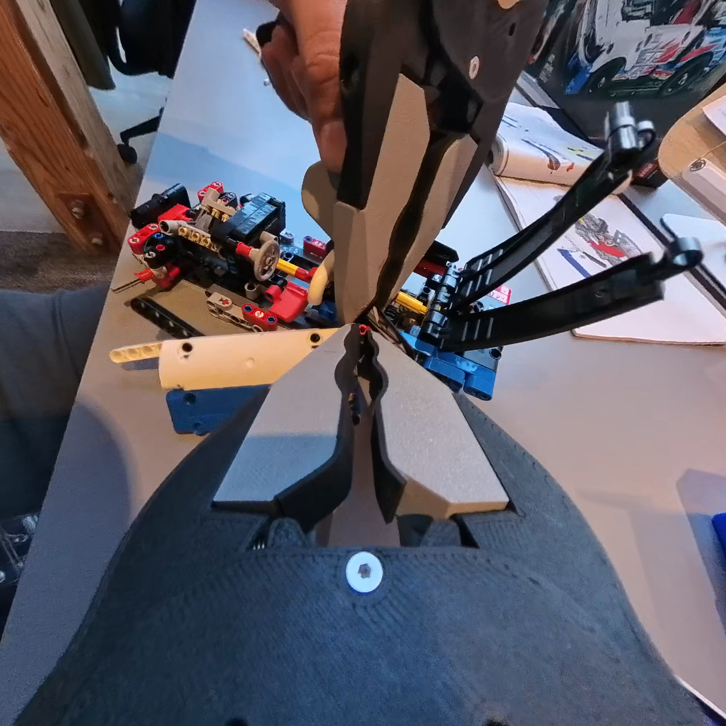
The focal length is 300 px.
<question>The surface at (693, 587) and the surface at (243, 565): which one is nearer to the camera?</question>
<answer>surface at (243, 565)</answer>
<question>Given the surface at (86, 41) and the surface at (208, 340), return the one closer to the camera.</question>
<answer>surface at (208, 340)</answer>
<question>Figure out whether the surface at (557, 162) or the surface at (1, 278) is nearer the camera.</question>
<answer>surface at (557, 162)</answer>
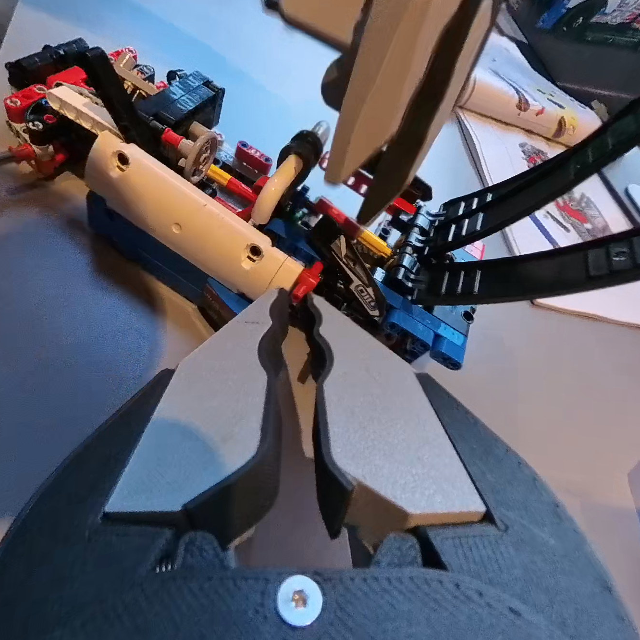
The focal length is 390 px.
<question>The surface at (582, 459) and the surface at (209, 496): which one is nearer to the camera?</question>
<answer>surface at (209, 496)</answer>
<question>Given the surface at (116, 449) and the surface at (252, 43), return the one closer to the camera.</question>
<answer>surface at (116, 449)</answer>
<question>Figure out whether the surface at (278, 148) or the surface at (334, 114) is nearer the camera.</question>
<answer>surface at (278, 148)</answer>
